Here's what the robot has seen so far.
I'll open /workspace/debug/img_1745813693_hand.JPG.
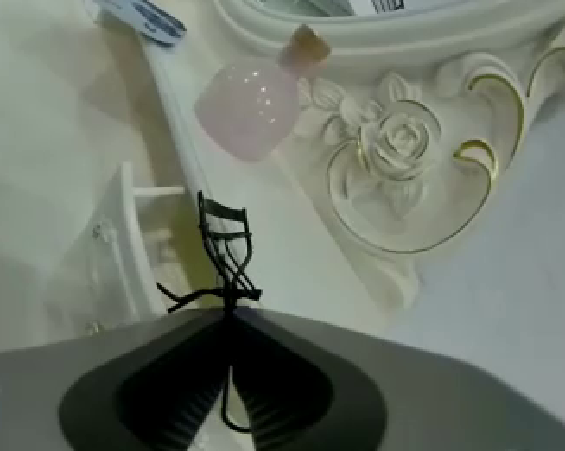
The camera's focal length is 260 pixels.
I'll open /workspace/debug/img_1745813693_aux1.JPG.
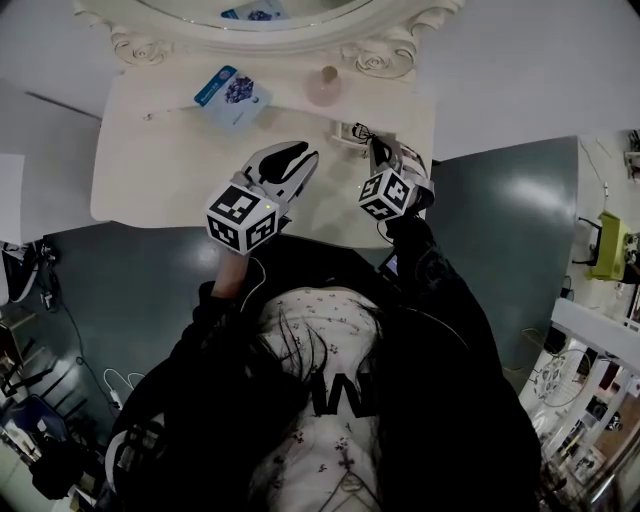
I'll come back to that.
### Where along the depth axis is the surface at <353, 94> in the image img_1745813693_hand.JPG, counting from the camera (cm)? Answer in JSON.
{"answer_cm": 22.3}

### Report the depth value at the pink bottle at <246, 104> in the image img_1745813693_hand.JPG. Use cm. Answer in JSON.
{"answer_cm": 17.3}

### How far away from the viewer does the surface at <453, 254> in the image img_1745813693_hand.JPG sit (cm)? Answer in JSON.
{"answer_cm": 20.5}

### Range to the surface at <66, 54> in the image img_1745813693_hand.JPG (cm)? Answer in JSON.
{"answer_cm": 21.0}

